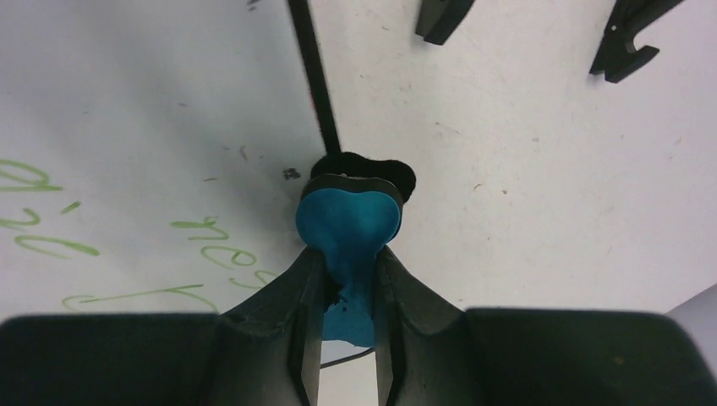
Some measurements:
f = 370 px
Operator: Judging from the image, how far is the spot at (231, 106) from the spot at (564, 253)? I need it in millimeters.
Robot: 351
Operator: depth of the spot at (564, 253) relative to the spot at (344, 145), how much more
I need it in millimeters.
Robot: 124
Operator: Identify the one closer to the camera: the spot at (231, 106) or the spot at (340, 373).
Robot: spot at (231, 106)
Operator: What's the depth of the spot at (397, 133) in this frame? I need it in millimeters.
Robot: 238
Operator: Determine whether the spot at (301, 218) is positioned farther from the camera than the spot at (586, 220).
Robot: No
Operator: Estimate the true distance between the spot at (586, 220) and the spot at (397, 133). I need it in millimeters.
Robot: 225
